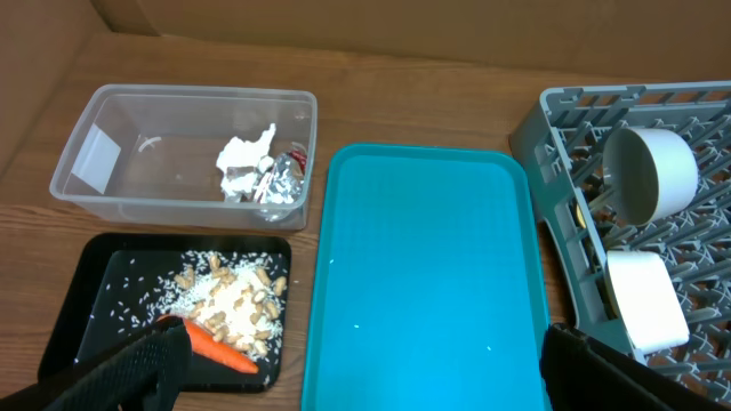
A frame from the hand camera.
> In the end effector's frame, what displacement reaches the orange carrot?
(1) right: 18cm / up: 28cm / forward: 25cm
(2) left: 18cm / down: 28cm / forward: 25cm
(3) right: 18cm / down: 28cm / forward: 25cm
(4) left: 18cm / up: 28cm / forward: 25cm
2
